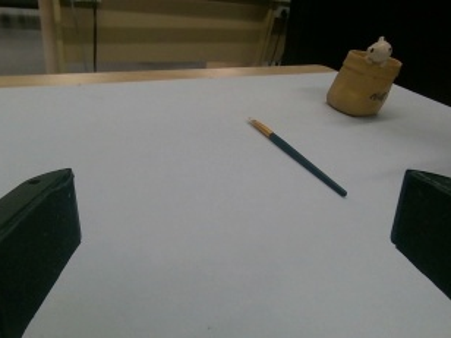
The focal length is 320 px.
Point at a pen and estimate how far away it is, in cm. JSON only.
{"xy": [259, 126], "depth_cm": 36.6}
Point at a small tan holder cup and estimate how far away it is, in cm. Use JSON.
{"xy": [360, 88], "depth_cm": 43.2}
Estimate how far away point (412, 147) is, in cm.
39.4
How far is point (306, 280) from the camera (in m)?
0.201
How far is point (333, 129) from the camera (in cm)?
40.0
